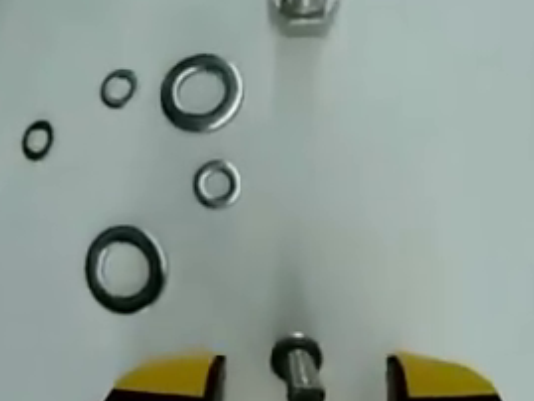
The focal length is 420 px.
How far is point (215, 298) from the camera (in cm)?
15.7
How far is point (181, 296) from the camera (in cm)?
15.7
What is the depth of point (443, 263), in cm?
16.1
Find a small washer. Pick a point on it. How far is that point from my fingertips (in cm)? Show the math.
Where the fingertips would meet: pixel (299, 362), depth ≈ 12.5 cm
Small washer: pixel (213, 120), depth ≈ 17.4 cm
Forward = object depth - fingertip depth = 17.4 - 12.5 = 4.9 cm
Right of the fingertips ≈ -3.5 cm
Down from the fingertips ≈ -8.3 cm
Total distance = sqrt(forward^2 + right^2 + down^2) = sqrt(4.9^2 + (-3.5)^2 + (-8.3)^2) = 10.3 cm
